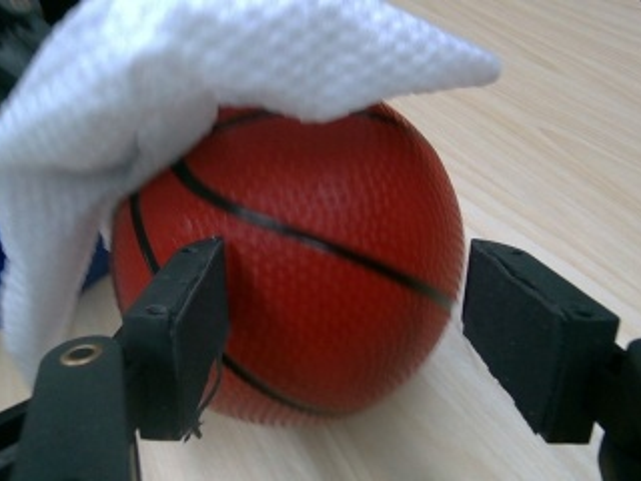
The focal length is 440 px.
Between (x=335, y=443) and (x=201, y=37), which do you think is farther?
(x=335, y=443)

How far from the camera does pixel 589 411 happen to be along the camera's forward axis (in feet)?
0.230

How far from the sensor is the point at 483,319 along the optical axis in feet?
0.307

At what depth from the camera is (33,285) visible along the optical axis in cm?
12.0

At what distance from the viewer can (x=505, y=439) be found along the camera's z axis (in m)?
0.173

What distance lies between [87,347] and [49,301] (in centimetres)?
7.7

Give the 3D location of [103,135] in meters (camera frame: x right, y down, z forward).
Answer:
(-0.050, -0.024, 0.098)

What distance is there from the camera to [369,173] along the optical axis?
98 millimetres

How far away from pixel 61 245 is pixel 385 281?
0.088 metres

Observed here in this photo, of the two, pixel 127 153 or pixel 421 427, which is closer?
pixel 127 153

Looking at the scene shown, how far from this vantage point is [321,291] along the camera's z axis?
103mm

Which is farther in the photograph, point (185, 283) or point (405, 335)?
point (405, 335)

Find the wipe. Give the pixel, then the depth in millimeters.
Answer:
[185, 69], 92 millimeters

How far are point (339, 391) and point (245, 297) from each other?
4.6 cm

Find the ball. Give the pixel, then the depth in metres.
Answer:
[305, 249], 0.094 metres

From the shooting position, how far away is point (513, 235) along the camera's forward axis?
231 mm

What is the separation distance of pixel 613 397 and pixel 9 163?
12.4cm

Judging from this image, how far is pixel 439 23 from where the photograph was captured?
36.8 centimetres

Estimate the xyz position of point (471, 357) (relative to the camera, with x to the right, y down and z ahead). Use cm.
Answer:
(6.7, 5.2, 19.5)
